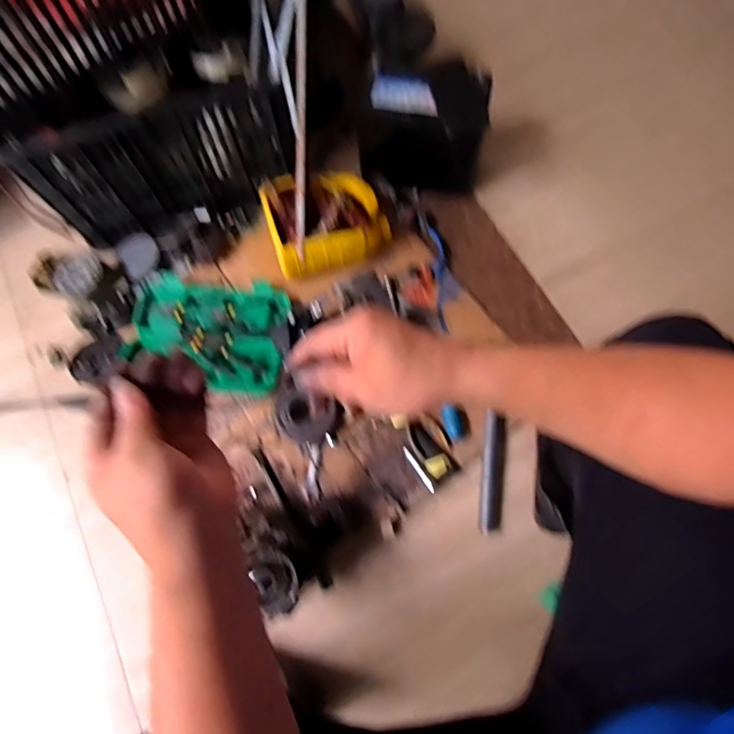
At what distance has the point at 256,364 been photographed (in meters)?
0.883

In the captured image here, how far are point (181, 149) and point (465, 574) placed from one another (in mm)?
900

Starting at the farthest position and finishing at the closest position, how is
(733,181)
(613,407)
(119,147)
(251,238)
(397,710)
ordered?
(733,181) > (251,238) > (119,147) > (397,710) > (613,407)

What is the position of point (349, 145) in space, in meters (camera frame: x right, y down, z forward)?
(-0.040, -0.493, 1.071)

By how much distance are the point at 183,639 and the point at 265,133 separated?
87.7 cm

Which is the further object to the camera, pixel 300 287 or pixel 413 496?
pixel 300 287

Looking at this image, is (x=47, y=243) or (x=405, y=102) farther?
(x=47, y=243)

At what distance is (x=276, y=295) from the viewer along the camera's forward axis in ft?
3.070

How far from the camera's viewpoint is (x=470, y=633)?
30.61 inches

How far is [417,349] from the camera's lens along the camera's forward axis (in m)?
0.321

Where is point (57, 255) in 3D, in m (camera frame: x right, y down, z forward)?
(-0.672, -0.241, 1.043)

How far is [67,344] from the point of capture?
0.966 m

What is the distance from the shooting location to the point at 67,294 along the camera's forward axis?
946 mm

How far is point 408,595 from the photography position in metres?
0.796

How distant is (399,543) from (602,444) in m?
0.540

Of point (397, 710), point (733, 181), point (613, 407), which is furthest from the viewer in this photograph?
point (733, 181)

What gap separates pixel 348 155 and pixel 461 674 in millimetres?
1022

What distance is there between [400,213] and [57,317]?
74.0 cm

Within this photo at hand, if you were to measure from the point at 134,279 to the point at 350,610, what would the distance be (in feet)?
2.489

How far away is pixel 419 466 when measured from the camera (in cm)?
82.7

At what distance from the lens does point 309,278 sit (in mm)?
952

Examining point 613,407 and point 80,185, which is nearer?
point 613,407

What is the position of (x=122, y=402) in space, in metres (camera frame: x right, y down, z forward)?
(-0.164, 0.024, 0.322)
